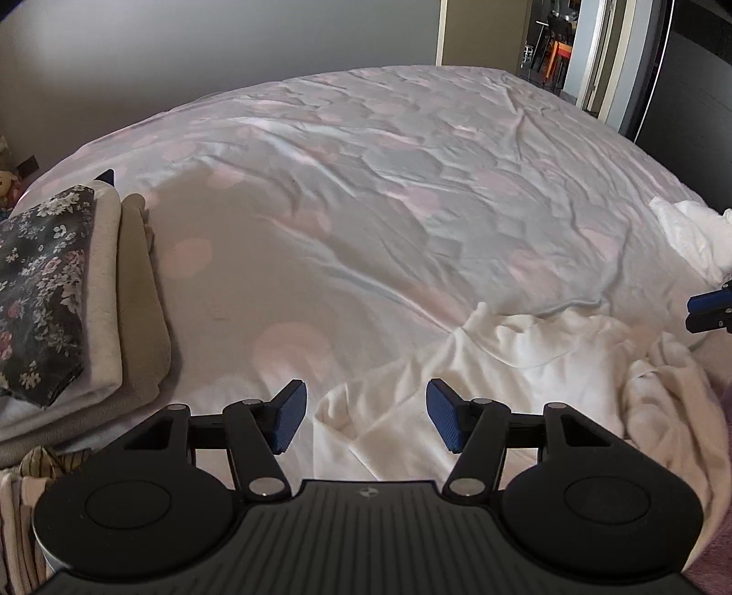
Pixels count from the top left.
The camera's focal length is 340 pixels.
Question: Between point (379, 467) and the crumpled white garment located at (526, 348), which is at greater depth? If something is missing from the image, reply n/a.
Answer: The crumpled white garment located at (526, 348)

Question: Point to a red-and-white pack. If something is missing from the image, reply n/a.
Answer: n/a

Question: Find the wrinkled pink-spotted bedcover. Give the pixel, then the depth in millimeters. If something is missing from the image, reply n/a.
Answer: (366, 183), 456 mm

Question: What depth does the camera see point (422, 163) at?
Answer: Approx. 501 mm

